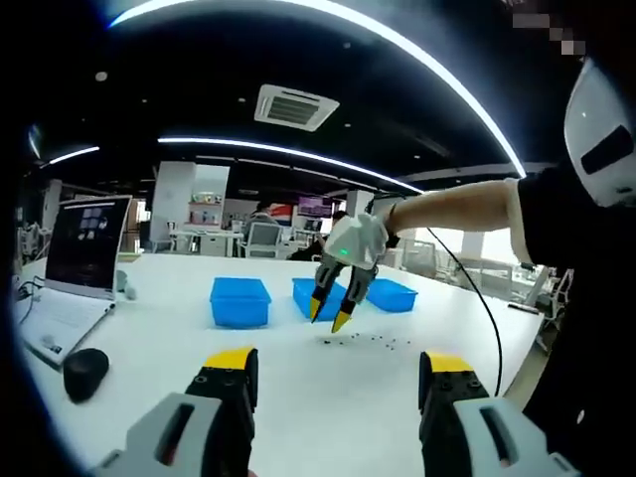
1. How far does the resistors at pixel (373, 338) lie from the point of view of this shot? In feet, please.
1.3 feet
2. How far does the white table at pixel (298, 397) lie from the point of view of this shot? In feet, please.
0.7 feet
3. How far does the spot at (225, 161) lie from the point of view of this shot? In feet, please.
13.5 feet
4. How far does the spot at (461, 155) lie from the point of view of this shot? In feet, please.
9.1 feet
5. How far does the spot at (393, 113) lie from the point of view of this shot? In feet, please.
7.0 feet
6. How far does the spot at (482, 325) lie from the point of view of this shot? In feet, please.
1.5 feet
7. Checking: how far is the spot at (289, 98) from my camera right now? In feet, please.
6.1 feet
